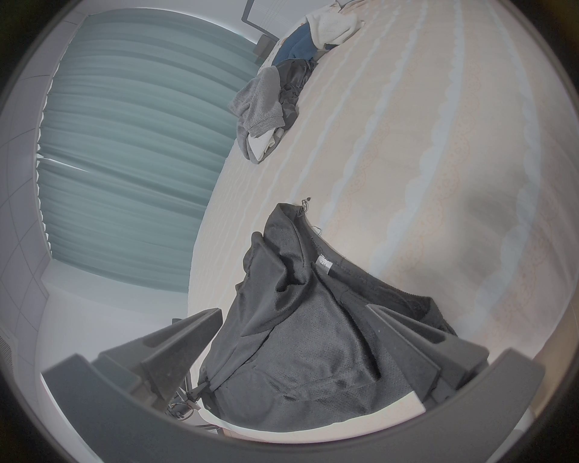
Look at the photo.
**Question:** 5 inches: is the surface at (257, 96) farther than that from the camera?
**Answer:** Yes.

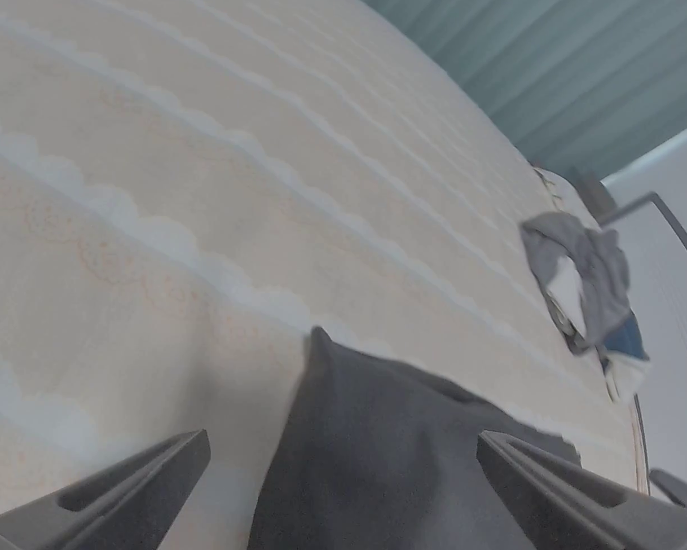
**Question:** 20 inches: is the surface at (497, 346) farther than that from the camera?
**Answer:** No.

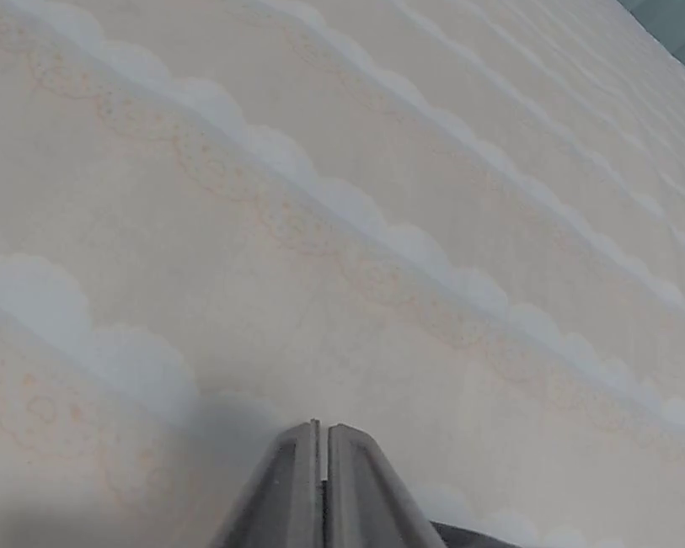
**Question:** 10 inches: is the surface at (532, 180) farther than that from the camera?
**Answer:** No.

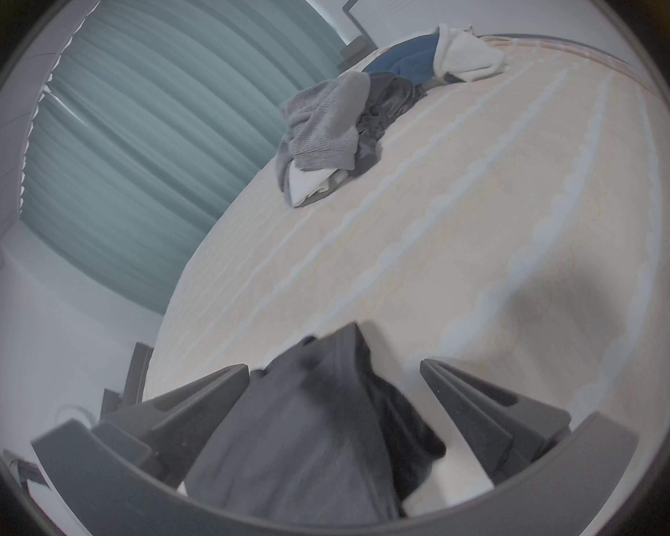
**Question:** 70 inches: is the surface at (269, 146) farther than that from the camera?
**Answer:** No.

